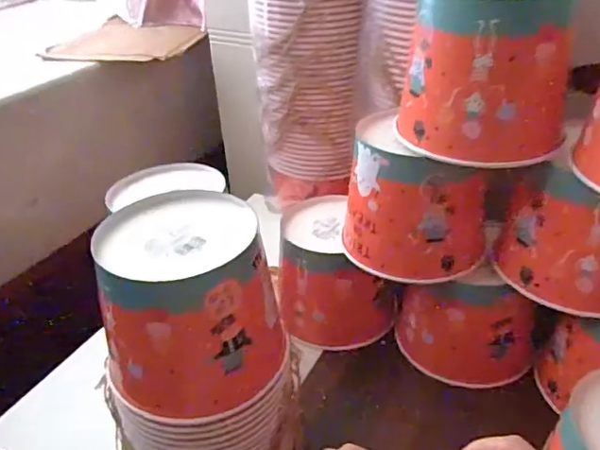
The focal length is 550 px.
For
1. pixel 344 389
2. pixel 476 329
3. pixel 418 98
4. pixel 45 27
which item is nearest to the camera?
pixel 418 98

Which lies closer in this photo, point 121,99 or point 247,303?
point 247,303

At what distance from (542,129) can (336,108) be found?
0.973 ft

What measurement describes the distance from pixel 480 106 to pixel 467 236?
15.8cm

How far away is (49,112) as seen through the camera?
95.2 cm

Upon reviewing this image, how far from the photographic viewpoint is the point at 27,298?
953 millimetres

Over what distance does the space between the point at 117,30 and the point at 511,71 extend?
3.085 feet

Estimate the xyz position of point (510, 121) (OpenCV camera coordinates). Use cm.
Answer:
(17.9, -8.8, 46.3)

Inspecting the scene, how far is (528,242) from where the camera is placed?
520 mm

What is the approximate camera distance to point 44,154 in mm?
972

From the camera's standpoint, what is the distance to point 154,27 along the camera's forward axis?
1.152m

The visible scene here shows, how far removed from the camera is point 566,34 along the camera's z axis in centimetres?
43.8

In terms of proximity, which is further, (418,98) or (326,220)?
(326,220)

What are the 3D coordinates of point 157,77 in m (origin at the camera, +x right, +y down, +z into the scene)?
(-0.271, -0.279, 1.036)

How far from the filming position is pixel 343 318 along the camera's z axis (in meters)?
0.673

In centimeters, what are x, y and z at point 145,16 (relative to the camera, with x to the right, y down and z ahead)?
(-32.5, -44.0, 115.3)

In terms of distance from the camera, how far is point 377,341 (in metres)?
0.698

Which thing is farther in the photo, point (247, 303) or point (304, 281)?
point (304, 281)

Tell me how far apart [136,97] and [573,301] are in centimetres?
83.3

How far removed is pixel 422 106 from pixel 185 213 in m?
0.233

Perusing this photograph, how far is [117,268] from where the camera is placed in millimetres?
406

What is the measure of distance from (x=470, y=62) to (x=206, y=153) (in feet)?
2.570

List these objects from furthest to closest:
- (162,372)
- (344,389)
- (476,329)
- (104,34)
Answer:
(104,34), (344,389), (476,329), (162,372)
